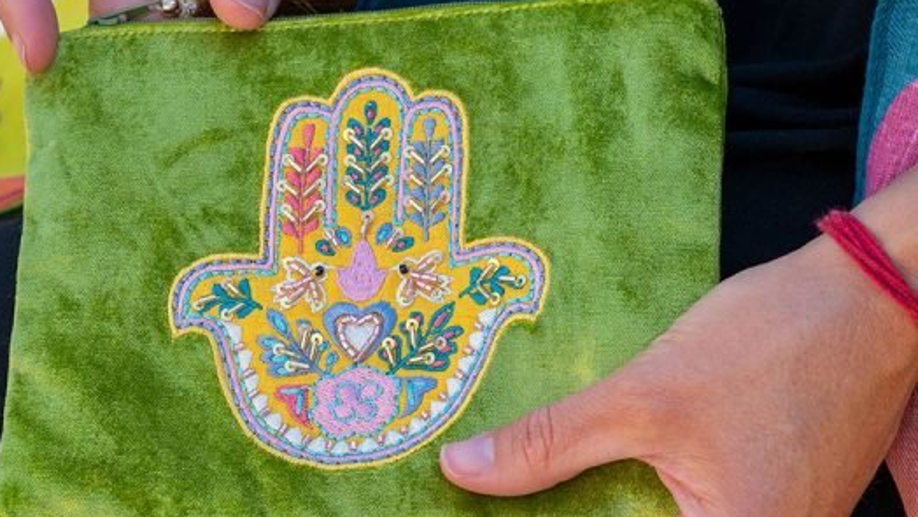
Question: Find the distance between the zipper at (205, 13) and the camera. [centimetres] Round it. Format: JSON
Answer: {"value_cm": 77}

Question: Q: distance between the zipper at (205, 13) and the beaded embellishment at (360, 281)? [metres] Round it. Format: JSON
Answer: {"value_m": 0.12}

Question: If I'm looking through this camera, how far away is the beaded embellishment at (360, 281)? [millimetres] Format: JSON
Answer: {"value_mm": 699}

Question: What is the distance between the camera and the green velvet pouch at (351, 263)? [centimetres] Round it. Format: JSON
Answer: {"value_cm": 70}

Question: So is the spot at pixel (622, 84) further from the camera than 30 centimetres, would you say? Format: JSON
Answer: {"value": true}

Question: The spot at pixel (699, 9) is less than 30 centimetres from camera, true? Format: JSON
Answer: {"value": false}

